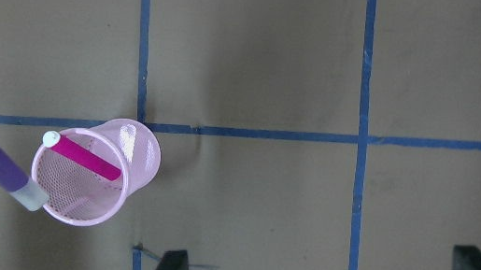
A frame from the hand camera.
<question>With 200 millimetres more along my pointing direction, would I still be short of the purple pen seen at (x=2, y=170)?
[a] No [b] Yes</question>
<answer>[a]</answer>
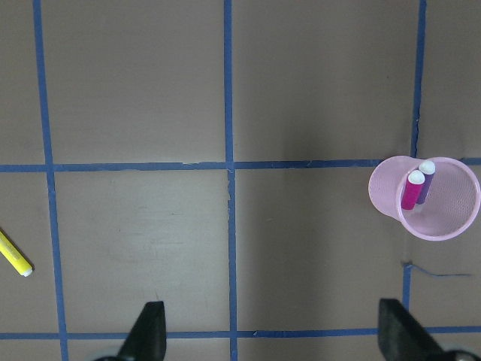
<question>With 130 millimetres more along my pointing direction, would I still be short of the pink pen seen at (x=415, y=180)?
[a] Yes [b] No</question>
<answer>[a]</answer>
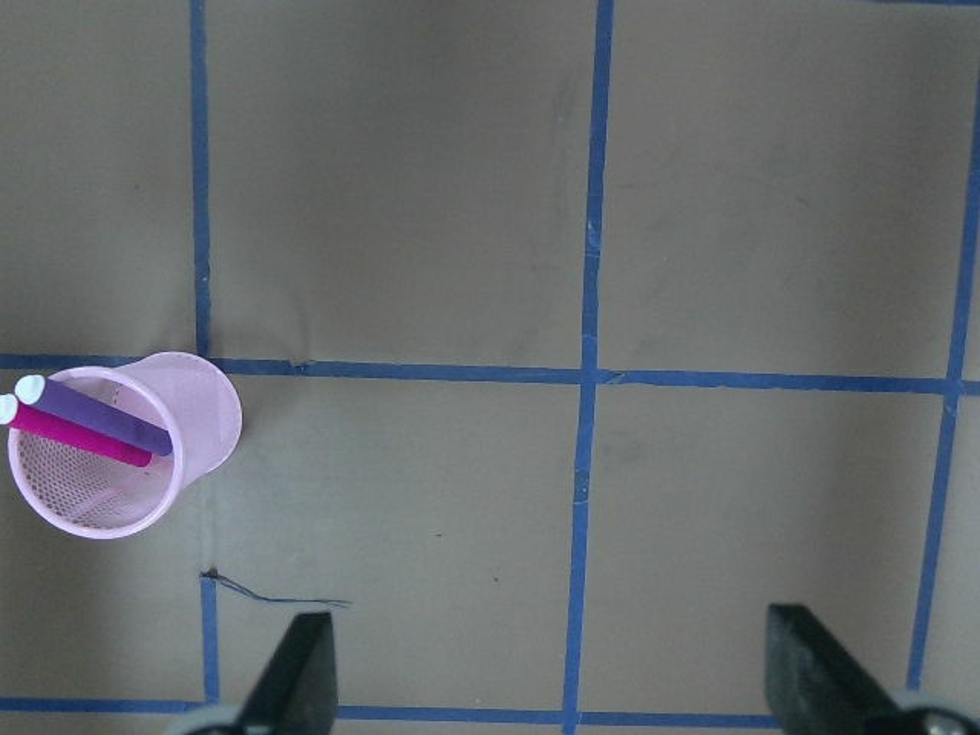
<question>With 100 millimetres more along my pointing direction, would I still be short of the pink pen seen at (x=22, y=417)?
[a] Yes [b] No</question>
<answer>[a]</answer>
